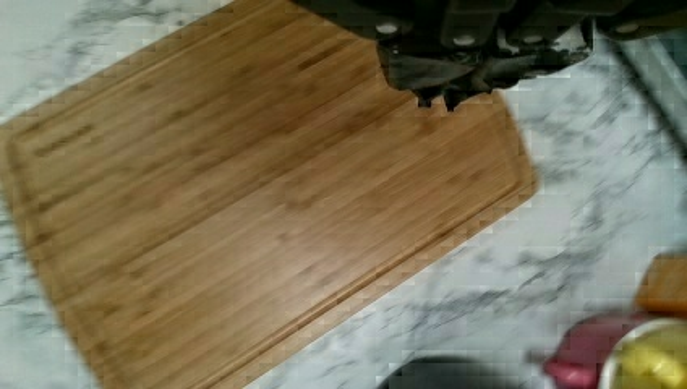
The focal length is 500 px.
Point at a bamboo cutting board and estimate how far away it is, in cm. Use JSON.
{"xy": [238, 187], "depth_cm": 43.2}
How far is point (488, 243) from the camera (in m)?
0.463
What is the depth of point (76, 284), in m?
0.409
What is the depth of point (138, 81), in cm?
43.9
